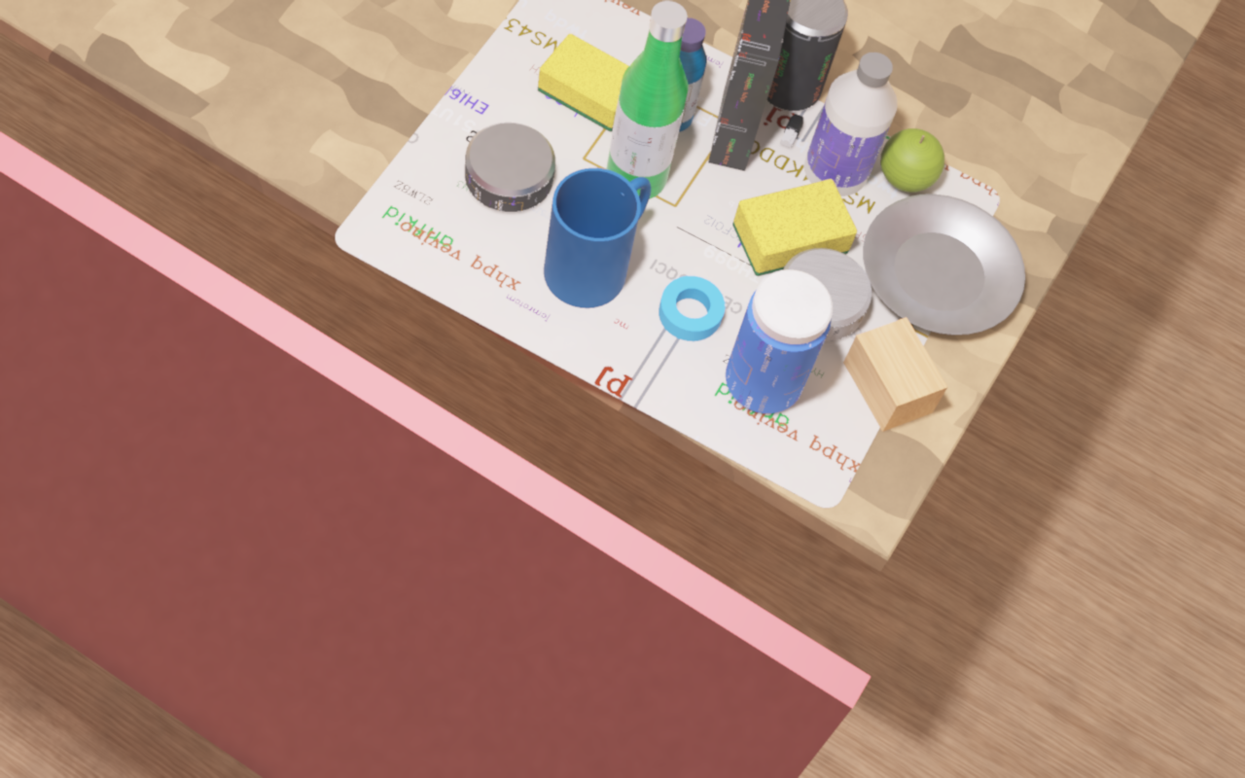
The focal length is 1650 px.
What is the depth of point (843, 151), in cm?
154.0
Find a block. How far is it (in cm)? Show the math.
Position in the image: (895, 373)
Opposite edges: (870, 330), (919, 418)
Apparent size = √((919 - 870)² + (418 - 330)²) = 101 px
Real size ≈ 9.0 cm
Depth = focal length × real size / apparent size = 1650 × 9.0 / 101 = 147.0 cm
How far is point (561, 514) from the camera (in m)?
0.85
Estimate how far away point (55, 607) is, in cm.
180.5
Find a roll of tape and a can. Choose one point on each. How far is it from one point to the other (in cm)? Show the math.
Roll of tape: pixel (696, 293), depth ≈ 151.6 cm
Can: pixel (510, 167), depth ≈ 153.1 cm
Difference in the image plane ≈ 20.9 cm
Depth difference = 153.1 - 151.6 = 1.5 cm
Total distance = √(difference in the image plane² + depth difference²) = √(20.9² + 1.5²) = 21.0 cm
